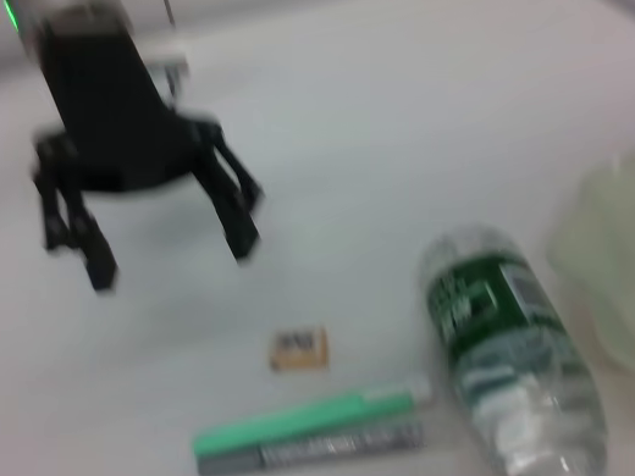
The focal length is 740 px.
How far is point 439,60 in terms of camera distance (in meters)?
0.73

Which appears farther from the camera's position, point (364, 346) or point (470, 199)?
point (470, 199)

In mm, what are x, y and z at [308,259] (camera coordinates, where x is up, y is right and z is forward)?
(-15, -6, 509)

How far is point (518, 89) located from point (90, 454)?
468 mm

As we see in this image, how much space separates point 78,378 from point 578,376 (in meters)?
0.28

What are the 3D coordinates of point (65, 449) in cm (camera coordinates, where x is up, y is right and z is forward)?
(-11.7, -13.9, 40.5)

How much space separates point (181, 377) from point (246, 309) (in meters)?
0.07

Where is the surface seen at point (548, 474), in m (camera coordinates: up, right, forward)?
(-0.101, 0.098, 0.317)

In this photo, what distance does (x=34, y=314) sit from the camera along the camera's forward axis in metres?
0.50

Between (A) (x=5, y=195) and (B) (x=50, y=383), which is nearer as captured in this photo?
(B) (x=50, y=383)

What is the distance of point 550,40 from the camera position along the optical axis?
72.9 cm

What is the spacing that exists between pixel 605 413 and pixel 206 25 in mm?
590

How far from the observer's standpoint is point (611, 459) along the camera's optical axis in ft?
1.19

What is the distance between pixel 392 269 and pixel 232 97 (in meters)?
0.31

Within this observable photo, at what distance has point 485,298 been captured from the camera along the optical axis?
375 mm

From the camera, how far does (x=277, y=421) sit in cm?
39.5

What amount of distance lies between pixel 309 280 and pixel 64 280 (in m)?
0.18

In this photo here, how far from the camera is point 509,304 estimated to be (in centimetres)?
36.9

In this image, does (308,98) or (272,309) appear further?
(308,98)

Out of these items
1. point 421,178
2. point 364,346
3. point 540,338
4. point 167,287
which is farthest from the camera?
point 421,178

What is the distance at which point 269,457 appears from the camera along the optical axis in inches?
14.74

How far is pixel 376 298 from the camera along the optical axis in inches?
18.52

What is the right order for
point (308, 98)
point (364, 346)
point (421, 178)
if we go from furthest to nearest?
1. point (308, 98)
2. point (421, 178)
3. point (364, 346)
